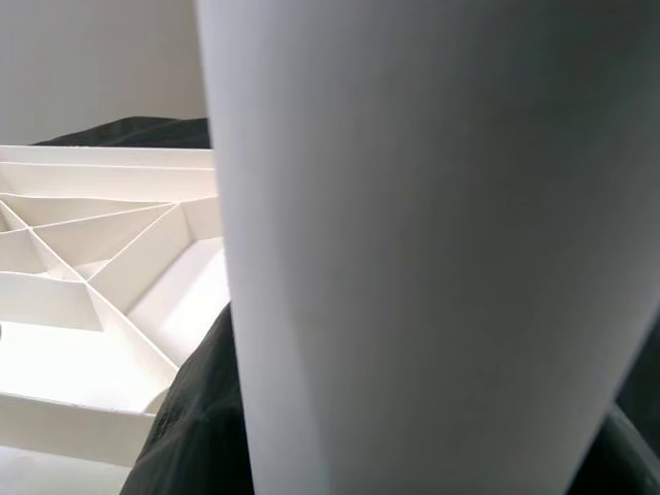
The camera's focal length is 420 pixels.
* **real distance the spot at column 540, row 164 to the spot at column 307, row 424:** 5cm
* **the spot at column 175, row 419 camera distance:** 6cm
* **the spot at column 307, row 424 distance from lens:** 6cm
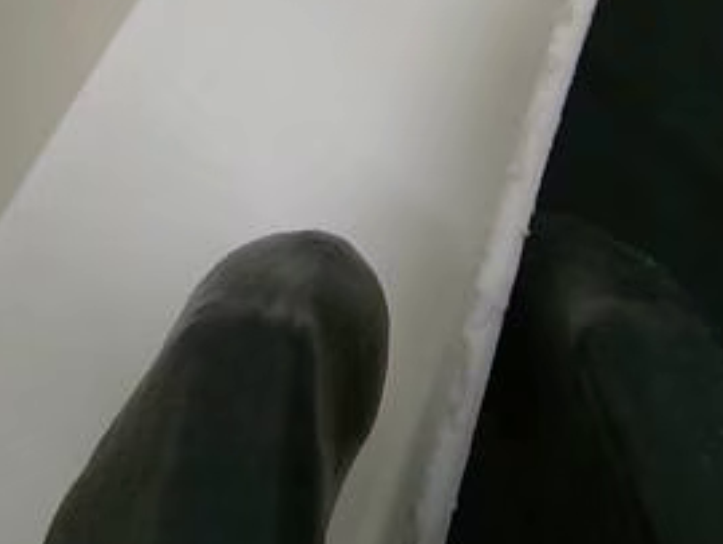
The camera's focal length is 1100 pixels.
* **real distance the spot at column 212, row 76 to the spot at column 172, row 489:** 12cm
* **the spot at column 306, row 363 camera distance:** 7cm
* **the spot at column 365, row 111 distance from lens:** 17cm
